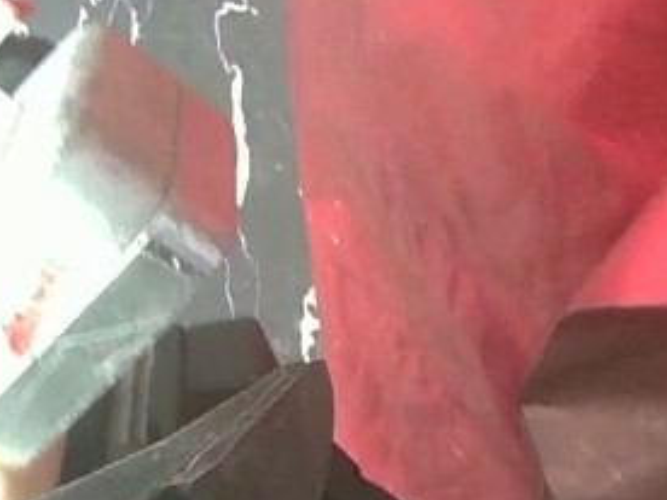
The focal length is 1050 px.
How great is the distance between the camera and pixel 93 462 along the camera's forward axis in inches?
6.39

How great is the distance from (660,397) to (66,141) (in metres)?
0.106

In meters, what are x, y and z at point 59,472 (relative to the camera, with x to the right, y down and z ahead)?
(-0.036, 0.030, 0.153)

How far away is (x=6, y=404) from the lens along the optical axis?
130 millimetres

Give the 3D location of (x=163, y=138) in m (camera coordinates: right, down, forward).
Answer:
(-0.019, -0.013, 0.130)

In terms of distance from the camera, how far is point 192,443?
11.6 centimetres

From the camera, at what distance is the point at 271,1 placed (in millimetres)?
333

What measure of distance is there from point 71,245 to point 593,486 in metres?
0.103

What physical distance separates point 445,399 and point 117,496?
0.548ft

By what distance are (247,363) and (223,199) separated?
5.6 centimetres

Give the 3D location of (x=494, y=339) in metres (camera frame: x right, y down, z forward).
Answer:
(0.036, 0.020, 0.234)

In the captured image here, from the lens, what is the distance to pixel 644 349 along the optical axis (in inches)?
6.70

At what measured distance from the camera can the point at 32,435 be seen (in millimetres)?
133

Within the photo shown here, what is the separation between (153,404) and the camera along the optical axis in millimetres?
171

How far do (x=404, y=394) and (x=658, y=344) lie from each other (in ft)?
0.369

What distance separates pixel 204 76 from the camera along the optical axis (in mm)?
367

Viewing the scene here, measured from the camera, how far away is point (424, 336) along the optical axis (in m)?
0.259
